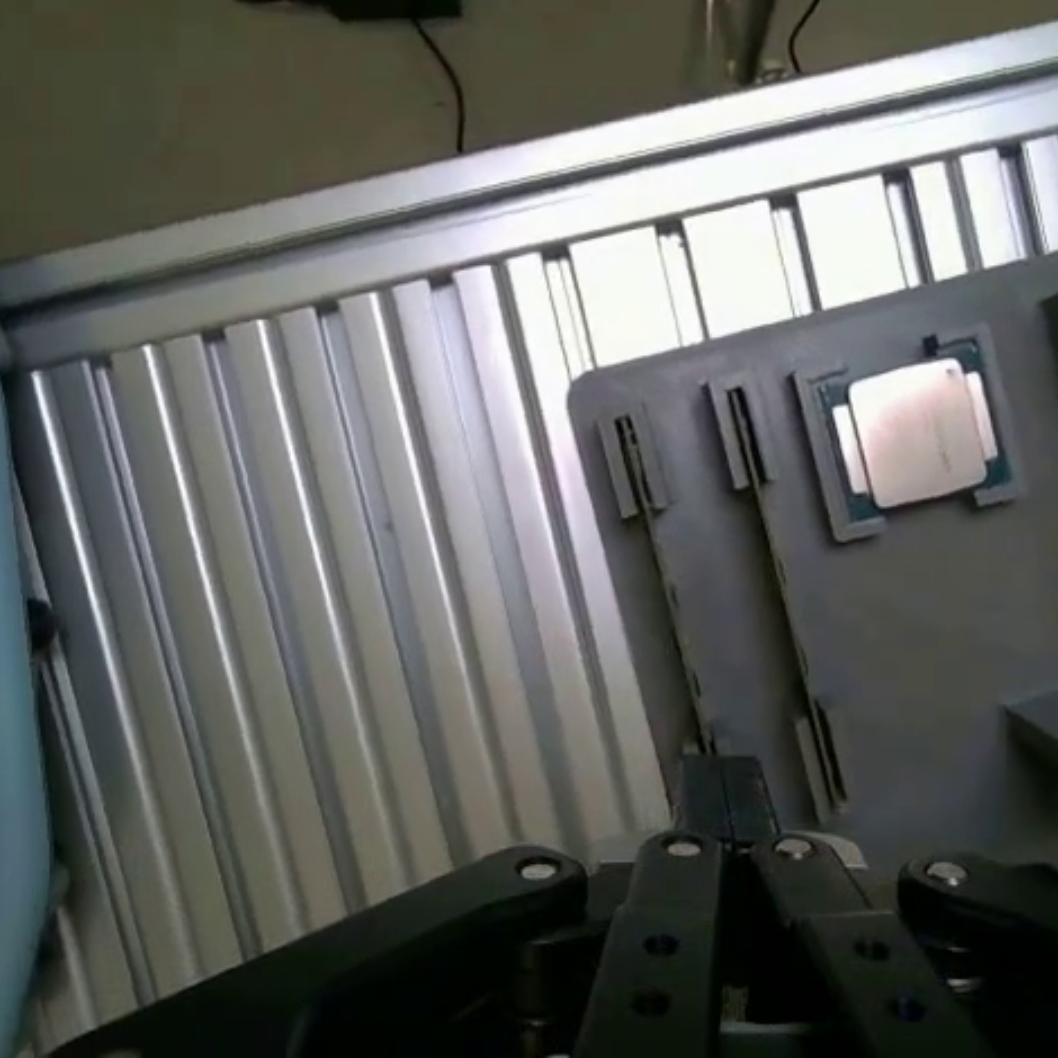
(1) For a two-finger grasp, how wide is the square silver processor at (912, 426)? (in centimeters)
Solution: 4.9 cm
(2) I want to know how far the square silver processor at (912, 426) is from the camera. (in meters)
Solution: 0.281 m
